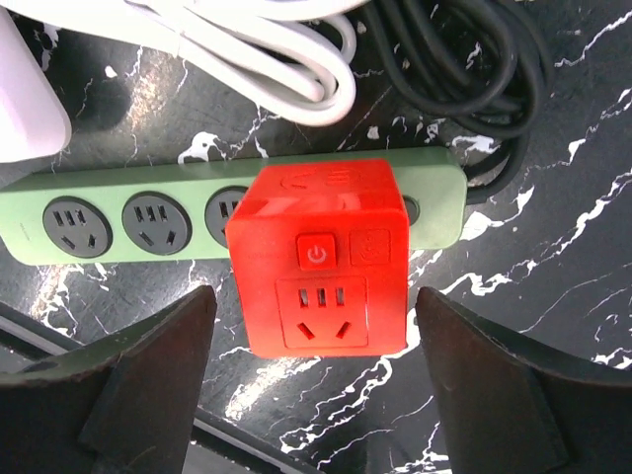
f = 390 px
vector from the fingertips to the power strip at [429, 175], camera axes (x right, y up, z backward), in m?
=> [0.052, 0.050, -0.029]
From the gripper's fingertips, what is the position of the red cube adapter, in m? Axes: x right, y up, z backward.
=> [0.001, 0.023, 0.022]
